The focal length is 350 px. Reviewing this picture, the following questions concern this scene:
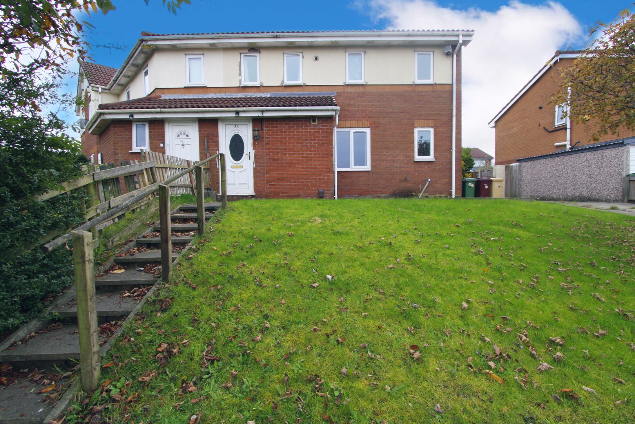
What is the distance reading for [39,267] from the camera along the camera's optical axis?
4.03m

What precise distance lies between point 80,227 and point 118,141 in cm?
1110

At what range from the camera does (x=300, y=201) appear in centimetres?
962

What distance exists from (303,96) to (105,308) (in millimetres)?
11308

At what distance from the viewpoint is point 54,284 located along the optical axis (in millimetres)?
4160

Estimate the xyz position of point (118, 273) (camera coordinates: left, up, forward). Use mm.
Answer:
(2875, -888, 5020)

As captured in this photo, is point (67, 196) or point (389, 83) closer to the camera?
point (67, 196)

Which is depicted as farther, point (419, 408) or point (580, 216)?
point (580, 216)

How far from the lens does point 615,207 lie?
1137cm

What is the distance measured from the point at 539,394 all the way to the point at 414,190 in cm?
1149

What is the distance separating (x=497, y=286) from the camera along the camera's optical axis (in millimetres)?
4887

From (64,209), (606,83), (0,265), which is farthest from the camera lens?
(606,83)

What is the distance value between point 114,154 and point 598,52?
1458 cm

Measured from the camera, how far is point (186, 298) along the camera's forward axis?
4.38 m

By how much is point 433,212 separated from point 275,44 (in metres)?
10.2

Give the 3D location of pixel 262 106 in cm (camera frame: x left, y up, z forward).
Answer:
(188, 362, 1191)

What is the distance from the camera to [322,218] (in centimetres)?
768

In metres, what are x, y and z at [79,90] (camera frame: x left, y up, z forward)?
(17.57, 9.00, 25.62)

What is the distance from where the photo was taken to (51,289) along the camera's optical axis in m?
4.12

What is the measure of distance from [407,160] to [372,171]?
5.02ft

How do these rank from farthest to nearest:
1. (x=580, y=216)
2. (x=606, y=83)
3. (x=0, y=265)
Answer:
(x=580, y=216) → (x=606, y=83) → (x=0, y=265)

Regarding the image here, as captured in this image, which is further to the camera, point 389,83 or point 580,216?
point 389,83

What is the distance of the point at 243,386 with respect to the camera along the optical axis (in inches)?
125
